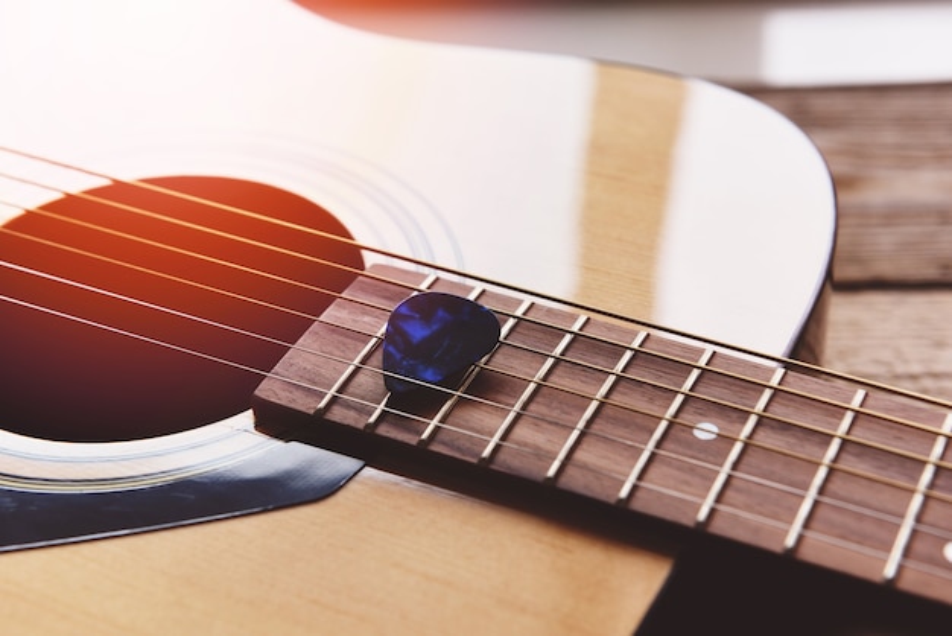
- gripper aperture needed for the blue guitar pick at (435, 340)? I need it in mm. No need to be exact.
- 29mm
- What is the Euclidean distance between the fret wire at (821, 473) and the blue guitar pick at (435, 340)? I need it in mm. No need to be exact.
- 96mm
- From this vantage point, how far off is the blue guitar pick at (435, 340)? I need it in mm. No need to be exact.
- 393mm
- What's the z-distance of the fret wire at (821, 473) from the camera? I need it in mm. No need to be exact.
- 356mm
